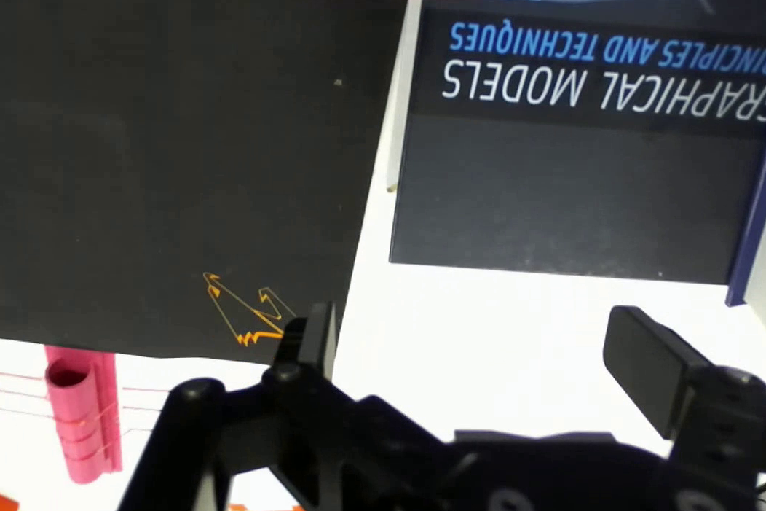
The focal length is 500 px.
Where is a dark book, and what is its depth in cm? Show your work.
Pixel: (590, 116)
Opposite edges: (409, 117), (765, 141)
Size in pixels = sqrt((765 - 409)^2 + (141 - 117)^2) = 357 px
Actual size ≈ 11.3 cm
Depth = focal length * actual size / size in pixels = 500 * 11.3 / 357 = 15.8 cm
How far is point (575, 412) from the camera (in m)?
0.373
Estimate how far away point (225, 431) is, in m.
0.101
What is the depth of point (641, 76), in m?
0.144
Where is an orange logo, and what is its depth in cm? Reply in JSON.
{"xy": [269, 318], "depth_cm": 29.6}
